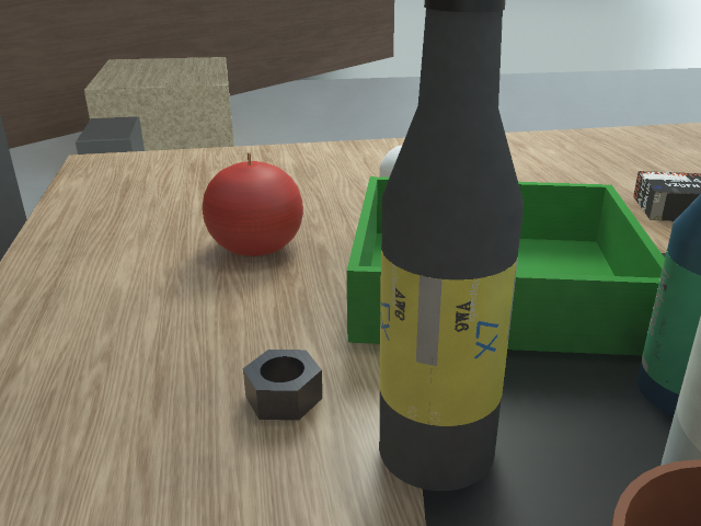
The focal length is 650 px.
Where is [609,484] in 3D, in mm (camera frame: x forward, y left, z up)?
(312, -126, -108)

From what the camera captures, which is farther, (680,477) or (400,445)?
(400,445)

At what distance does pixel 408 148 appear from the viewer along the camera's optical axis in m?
0.259

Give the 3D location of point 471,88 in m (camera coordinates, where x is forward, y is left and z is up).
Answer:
(0.240, -0.045, 0.065)

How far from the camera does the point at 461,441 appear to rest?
0.979 ft

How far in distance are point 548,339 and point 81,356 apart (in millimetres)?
294

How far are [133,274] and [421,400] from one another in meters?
0.309

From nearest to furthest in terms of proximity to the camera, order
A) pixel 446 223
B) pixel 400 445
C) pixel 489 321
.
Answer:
pixel 446 223 < pixel 489 321 < pixel 400 445

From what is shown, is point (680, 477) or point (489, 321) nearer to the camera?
point (680, 477)

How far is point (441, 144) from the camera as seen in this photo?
247 millimetres

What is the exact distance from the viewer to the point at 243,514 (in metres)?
0.305

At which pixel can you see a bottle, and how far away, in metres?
(449, 259), 0.256 metres

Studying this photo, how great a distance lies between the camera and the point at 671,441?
0.301 meters

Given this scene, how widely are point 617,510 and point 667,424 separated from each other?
19.5 cm

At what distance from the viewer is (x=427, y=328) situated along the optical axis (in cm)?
27.3

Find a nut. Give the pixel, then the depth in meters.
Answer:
[283,395], 0.355 meters

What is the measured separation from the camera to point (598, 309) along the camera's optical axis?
1.299 ft

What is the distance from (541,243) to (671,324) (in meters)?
0.216

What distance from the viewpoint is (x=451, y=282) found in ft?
0.854
